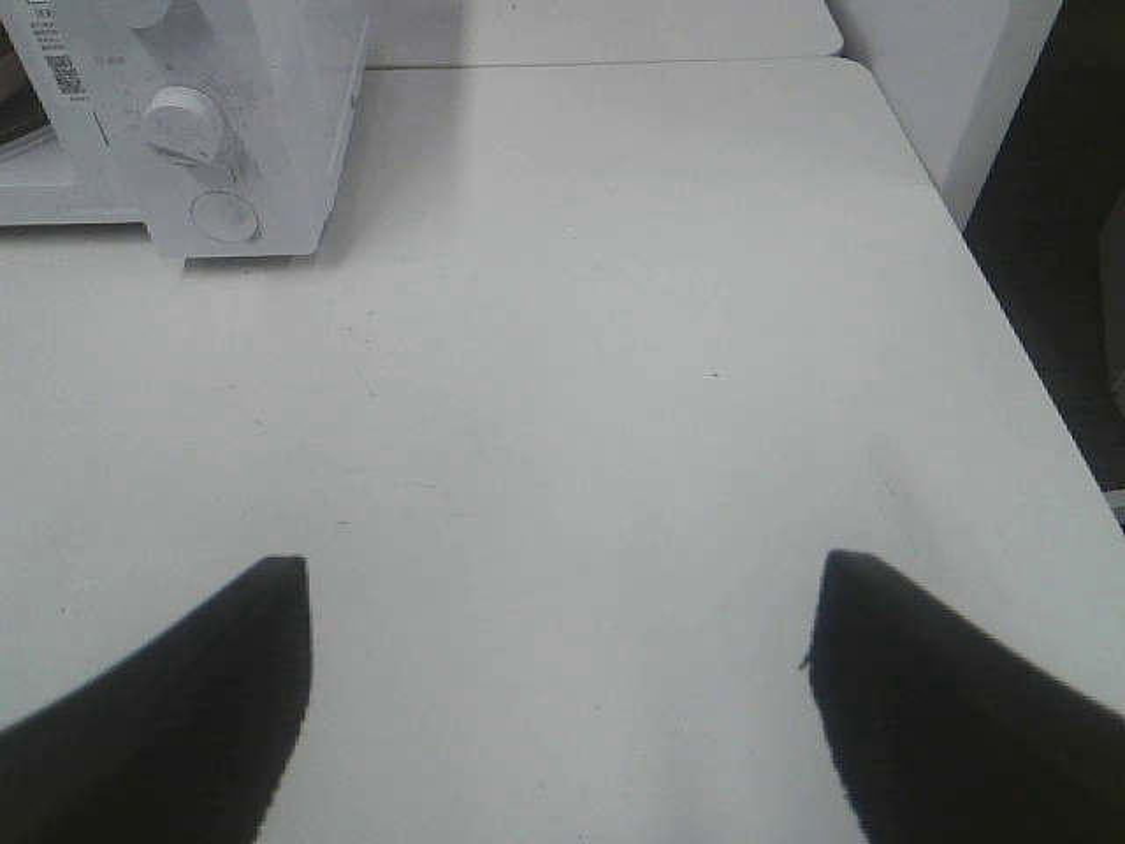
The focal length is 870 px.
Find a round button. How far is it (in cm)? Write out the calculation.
Location: (224, 218)
Edges: (194, 218), (257, 218)
Apparent span = 257 - 194 = 63 px
Actual span: about 3.5 cm
Distance = focal length * actual span / apparent span = 870 * 3.5 / 63 = 48.3 cm
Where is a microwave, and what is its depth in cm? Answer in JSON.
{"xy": [188, 118], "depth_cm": 43.8}
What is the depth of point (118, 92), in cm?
44.5
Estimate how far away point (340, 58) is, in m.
0.590
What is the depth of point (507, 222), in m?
0.572
